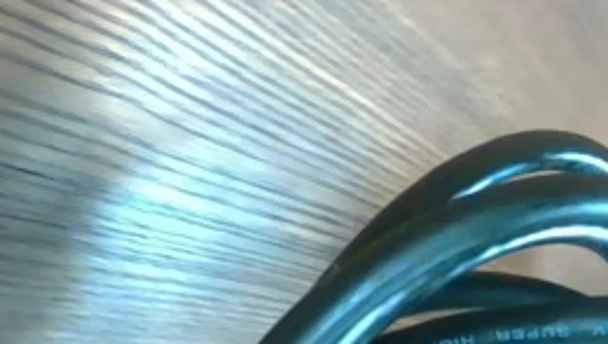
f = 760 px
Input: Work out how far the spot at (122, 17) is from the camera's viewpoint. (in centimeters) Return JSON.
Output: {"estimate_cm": 13.2}
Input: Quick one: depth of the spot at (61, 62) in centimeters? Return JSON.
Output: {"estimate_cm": 12.4}
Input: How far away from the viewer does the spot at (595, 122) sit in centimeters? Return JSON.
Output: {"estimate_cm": 35.6}
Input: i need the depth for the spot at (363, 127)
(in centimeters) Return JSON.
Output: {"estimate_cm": 20.6}
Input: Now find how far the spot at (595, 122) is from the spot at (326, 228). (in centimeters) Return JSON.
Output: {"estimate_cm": 19.6}
